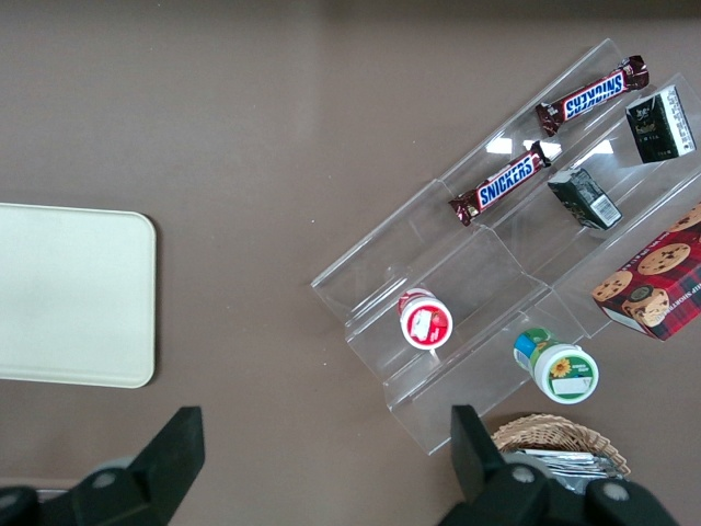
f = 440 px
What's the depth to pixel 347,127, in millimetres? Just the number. 586
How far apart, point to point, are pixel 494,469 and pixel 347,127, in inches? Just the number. 21.1
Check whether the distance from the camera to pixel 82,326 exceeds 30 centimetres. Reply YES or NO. YES.
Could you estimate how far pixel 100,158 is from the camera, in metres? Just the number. 0.608
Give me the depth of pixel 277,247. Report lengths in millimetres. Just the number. 610
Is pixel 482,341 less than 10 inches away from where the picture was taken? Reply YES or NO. NO.
